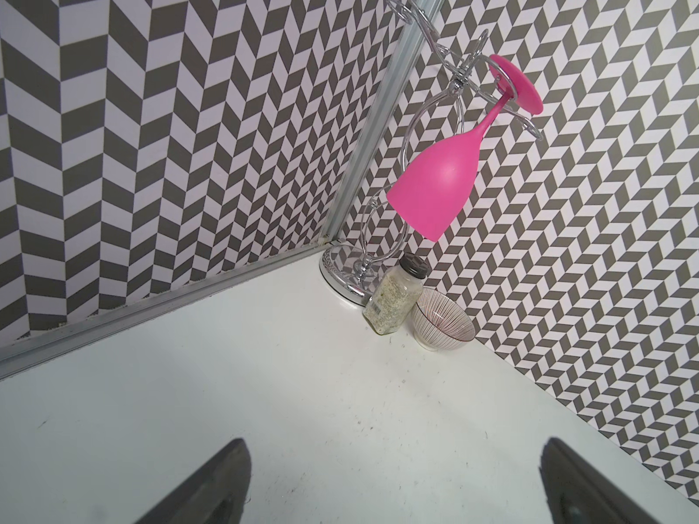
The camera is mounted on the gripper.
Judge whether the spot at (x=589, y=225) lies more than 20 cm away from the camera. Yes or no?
yes
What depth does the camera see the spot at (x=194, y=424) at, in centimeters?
24.5 cm
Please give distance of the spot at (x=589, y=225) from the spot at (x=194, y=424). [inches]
23.5 in
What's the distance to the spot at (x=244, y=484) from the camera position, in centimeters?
8.9 cm
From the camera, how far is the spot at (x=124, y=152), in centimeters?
28.8 cm
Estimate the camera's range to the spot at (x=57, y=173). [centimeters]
26.1 cm
